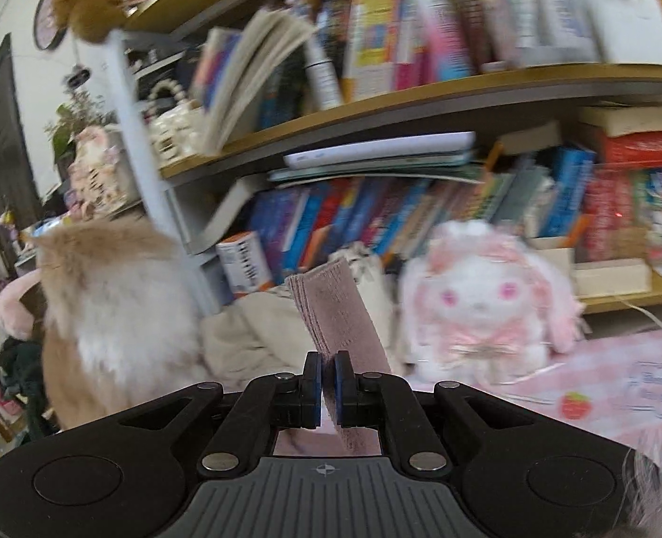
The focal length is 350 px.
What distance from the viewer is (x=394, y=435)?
65mm

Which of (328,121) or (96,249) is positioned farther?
(328,121)

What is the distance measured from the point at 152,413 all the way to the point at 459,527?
2.73 inches

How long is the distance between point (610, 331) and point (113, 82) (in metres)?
0.837

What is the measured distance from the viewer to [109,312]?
35.4cm

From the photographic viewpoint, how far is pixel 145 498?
0.042 m

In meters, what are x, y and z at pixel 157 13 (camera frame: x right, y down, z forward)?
(-0.292, -0.439, 0.432)

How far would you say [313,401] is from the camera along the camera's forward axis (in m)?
0.090

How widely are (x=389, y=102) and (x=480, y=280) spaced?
0.715 ft

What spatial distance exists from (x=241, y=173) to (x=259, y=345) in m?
0.294

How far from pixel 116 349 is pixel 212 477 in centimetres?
40.5

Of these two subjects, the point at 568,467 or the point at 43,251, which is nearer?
the point at 568,467

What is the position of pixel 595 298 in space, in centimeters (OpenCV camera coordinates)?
(34.4, 3.6, 36.5)

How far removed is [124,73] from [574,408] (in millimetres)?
779

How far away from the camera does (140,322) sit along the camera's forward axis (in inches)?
14.92

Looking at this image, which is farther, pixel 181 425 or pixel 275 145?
pixel 275 145

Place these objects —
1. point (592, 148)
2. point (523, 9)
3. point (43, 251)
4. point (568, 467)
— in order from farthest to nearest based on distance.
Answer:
point (592, 148) > point (43, 251) > point (523, 9) > point (568, 467)

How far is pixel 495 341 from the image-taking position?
34.2 cm

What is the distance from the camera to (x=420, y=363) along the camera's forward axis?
0.398 m

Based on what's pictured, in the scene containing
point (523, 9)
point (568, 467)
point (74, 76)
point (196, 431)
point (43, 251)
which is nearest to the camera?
point (568, 467)

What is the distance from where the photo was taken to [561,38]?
0.807ft

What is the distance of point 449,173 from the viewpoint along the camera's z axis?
39.7 cm

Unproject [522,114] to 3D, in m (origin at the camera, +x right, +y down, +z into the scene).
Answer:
(0.277, -0.224, 0.420)
